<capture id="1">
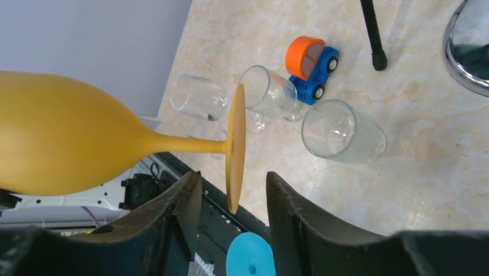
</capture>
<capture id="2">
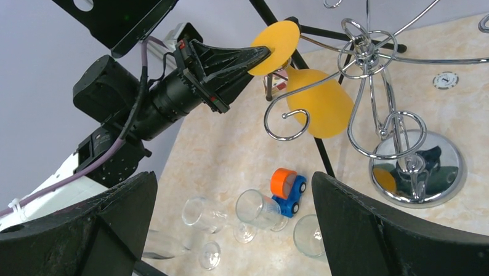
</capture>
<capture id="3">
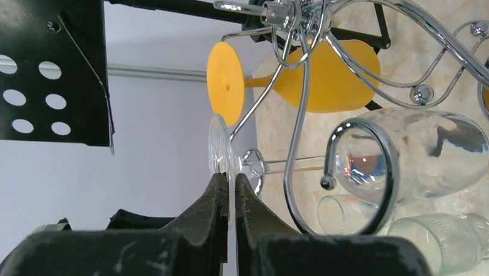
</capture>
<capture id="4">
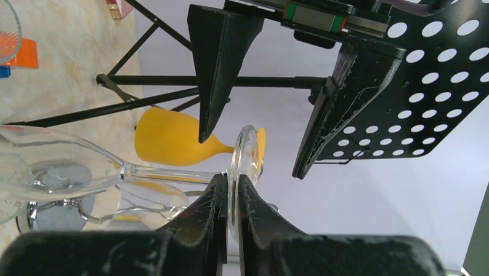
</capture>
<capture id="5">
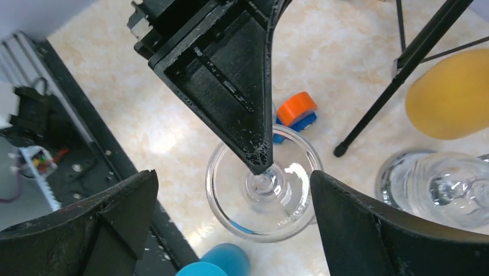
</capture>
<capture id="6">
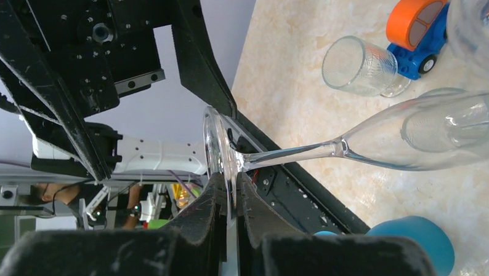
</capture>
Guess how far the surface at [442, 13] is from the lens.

0.318 metres

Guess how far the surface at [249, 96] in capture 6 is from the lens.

0.761 metres

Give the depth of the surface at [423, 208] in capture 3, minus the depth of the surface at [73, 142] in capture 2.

-0.376 metres

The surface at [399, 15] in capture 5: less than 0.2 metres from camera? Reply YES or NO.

NO

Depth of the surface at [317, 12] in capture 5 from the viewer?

0.560 metres

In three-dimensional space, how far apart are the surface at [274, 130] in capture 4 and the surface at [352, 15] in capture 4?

0.612 metres

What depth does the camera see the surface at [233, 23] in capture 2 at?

0.777 metres

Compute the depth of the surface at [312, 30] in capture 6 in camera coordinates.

0.558 metres

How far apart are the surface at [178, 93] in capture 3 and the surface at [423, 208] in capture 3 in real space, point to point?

0.806 metres

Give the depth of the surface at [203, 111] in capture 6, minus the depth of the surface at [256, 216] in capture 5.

0.774 metres

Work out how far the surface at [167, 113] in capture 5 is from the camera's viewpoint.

0.528 metres

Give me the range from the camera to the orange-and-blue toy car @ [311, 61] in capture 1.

0.405 metres

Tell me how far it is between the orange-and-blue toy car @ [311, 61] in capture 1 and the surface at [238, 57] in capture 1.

0.245 metres

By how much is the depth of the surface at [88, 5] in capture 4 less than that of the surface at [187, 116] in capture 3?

0.467 metres

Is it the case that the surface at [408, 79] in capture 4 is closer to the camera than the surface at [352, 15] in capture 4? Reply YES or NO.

NO

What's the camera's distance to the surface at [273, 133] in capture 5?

0.162 metres

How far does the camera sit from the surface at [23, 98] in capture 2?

0.691 metres

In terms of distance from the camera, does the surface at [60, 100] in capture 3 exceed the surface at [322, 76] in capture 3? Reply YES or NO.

YES

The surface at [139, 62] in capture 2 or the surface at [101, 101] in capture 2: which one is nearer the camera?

the surface at [101, 101] in capture 2

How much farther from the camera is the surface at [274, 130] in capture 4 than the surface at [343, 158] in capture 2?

0.160 metres

